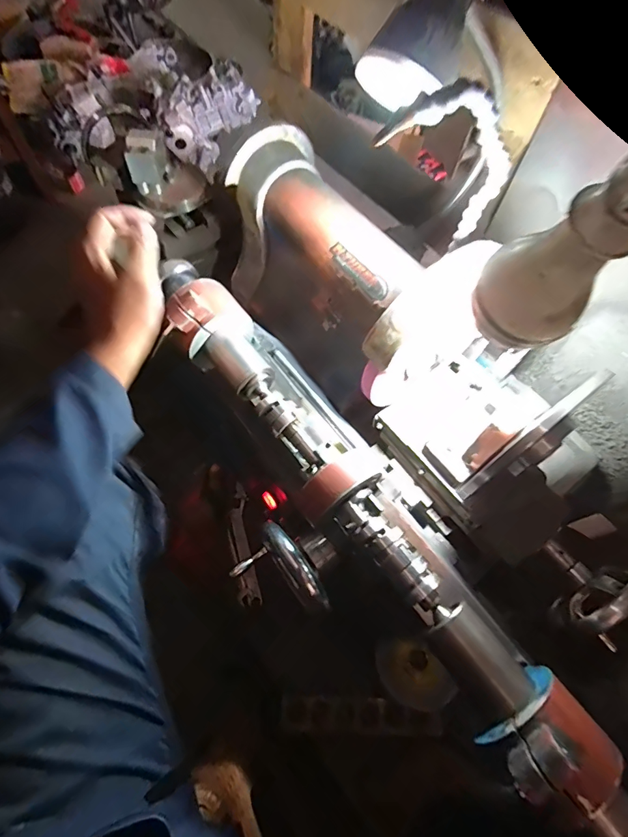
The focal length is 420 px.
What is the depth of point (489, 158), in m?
0.344
